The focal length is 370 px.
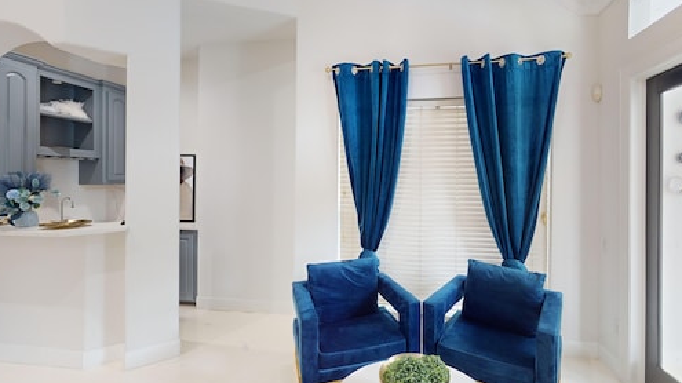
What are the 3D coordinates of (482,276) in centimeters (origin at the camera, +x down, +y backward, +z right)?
(58, -239, 97)

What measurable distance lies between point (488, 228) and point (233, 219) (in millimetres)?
2637

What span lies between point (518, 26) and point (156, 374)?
3.80 m

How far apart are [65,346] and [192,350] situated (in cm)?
84

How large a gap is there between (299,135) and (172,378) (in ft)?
6.79

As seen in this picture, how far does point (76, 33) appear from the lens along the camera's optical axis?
107 inches

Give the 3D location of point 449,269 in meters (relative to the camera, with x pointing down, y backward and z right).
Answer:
(0.66, -3.00, 0.93)

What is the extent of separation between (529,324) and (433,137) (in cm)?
162

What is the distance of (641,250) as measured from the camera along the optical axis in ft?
7.35

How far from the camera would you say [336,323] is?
2442mm

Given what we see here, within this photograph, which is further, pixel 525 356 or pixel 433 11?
pixel 433 11

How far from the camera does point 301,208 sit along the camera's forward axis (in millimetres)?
3295

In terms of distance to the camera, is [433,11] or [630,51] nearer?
[630,51]

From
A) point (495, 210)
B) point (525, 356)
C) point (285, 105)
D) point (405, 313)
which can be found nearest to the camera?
point (525, 356)

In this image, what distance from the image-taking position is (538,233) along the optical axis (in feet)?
9.38

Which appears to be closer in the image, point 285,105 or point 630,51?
point 630,51

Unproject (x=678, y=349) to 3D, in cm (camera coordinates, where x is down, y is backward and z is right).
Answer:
(93, -194, 200)

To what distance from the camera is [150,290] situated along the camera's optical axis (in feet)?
9.56

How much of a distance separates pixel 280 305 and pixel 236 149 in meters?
1.72

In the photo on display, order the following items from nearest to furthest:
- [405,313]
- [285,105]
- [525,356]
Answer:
[525,356] → [405,313] → [285,105]

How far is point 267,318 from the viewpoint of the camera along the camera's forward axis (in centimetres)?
380

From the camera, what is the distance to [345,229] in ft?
10.7

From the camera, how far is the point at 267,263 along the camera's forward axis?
399 centimetres
